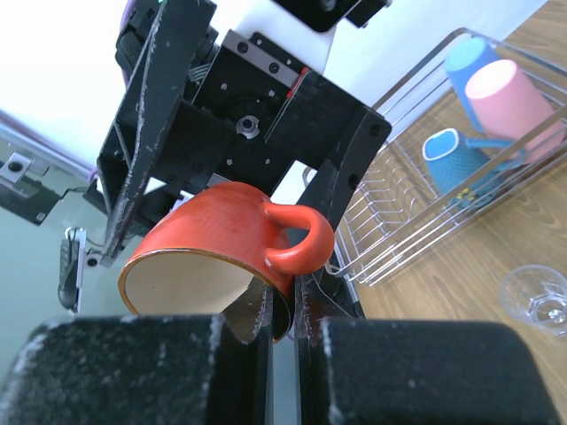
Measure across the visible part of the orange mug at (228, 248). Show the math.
Real size: about 7.0 cm
Endpoints: (137, 248), (332, 248)
Apparent size = 332 - 137 = 195 px
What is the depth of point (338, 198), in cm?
19.5
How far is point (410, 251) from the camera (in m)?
0.587
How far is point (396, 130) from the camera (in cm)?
76.5
